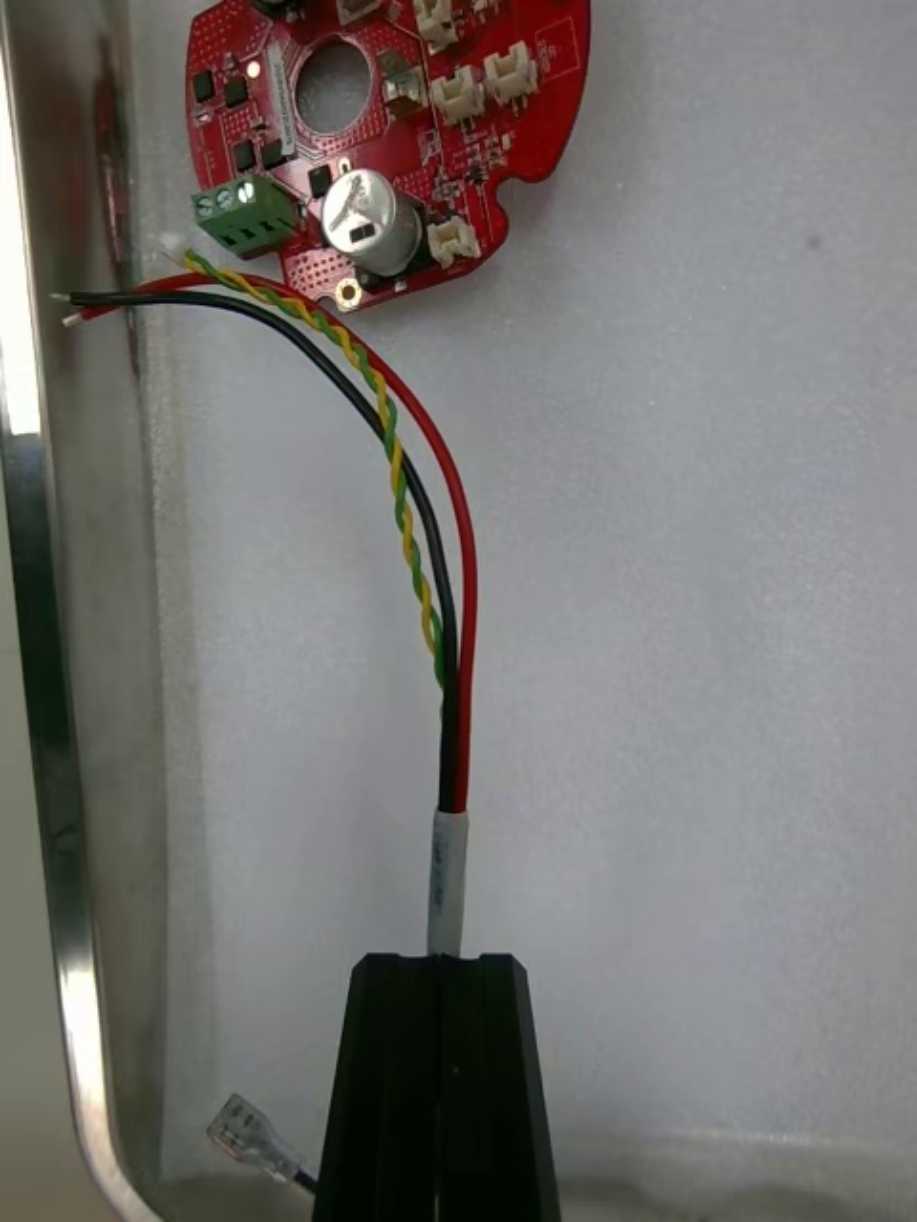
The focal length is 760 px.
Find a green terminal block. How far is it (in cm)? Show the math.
Position in the image: (243, 212)
Edge pixels: (208, 234), (297, 197)
Apparent span = √((297 - 208)² + (234 - 197)²) = 96 px
True span ≈ 2.1 cm
Distance from the camera = focal length × true span / apparent span = 760 × 2.1 / 96 = 16.6 cm
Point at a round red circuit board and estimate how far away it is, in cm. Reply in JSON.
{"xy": [384, 134], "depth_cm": 15.4}
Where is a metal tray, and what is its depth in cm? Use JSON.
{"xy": [56, 762], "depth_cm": 16.1}
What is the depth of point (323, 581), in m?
0.176
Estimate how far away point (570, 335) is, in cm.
16.1
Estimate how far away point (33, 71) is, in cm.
15.1
